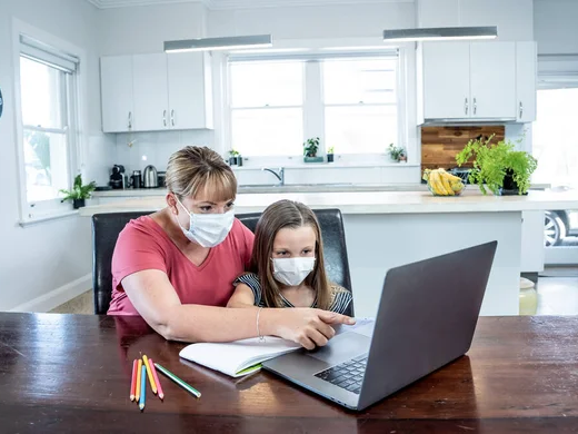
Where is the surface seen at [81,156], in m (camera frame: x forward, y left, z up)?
(4.97, 1.81, 0.53)

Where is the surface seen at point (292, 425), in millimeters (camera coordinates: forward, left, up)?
(800, -5, -292)

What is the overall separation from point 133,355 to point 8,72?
11.4 feet

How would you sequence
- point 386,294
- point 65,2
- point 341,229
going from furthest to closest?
point 65,2, point 341,229, point 386,294

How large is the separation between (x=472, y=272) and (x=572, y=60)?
17.2 ft

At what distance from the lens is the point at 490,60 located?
4.93m

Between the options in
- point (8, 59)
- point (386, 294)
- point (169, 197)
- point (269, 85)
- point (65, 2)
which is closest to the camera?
point (386, 294)

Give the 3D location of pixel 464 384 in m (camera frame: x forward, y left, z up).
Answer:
(0.94, -0.29, -0.28)

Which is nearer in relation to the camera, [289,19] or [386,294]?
[386,294]

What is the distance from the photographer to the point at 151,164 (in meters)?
5.51

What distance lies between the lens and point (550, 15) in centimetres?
531

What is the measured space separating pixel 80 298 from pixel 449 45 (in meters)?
3.79

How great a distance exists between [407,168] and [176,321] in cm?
446

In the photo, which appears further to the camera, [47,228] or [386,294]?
[47,228]

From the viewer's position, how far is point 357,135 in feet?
18.3

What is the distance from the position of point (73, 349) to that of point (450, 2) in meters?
4.71

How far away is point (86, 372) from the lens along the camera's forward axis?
102 centimetres

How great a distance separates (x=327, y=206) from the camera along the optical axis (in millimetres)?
2752

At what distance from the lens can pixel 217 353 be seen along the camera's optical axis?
3.50ft

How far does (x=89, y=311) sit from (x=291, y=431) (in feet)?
12.5

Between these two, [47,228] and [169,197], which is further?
[47,228]

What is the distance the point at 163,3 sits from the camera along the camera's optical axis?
5.19 m

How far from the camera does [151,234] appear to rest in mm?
1413
